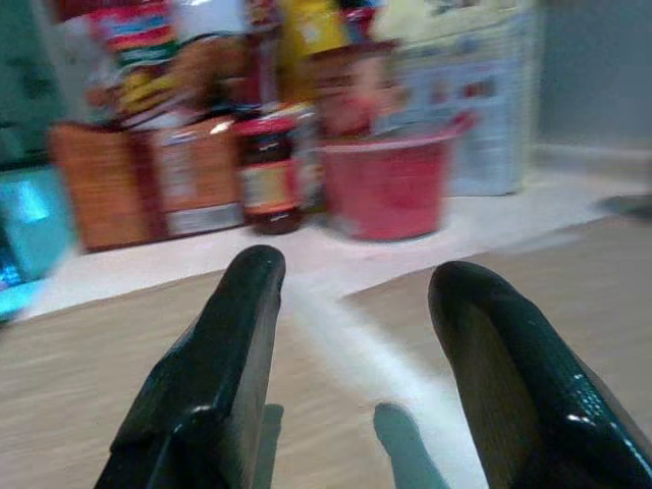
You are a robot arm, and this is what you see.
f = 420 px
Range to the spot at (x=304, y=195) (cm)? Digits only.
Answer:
42
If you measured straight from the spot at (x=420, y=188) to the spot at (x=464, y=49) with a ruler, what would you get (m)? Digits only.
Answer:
0.16
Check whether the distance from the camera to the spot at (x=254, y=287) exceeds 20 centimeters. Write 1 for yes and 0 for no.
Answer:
0
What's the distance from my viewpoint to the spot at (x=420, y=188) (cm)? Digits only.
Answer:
34
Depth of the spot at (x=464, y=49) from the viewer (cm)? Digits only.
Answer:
39
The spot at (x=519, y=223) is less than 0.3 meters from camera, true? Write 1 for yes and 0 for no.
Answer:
0
